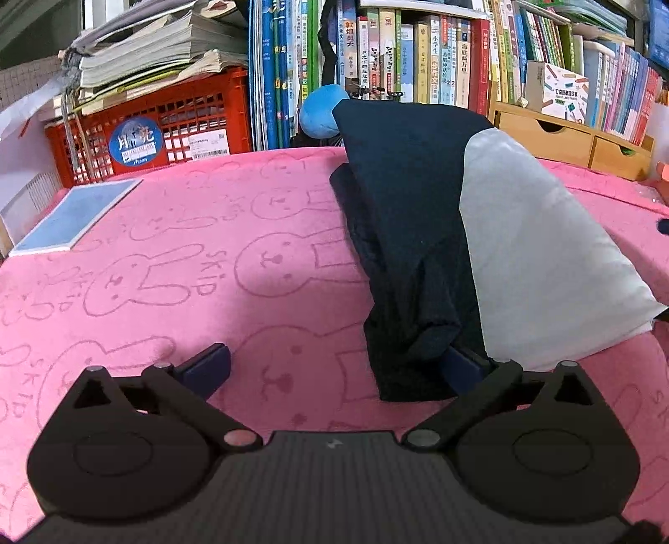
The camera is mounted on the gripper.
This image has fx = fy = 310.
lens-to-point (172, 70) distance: 26.3 cm.
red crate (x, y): (167, 126)
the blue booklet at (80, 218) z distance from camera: 31.0 cm.
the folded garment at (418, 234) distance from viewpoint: 17.0 cm.
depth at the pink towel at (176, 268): 22.3 cm.
